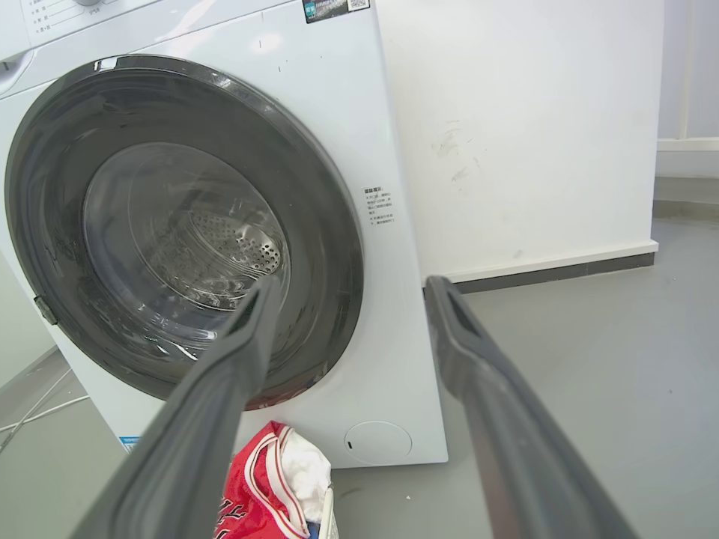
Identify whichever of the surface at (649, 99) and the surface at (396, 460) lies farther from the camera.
the surface at (649, 99)
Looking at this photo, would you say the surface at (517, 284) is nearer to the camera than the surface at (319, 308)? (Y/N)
N
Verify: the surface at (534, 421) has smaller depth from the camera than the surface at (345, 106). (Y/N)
Y
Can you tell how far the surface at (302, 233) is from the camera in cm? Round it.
43 centimeters
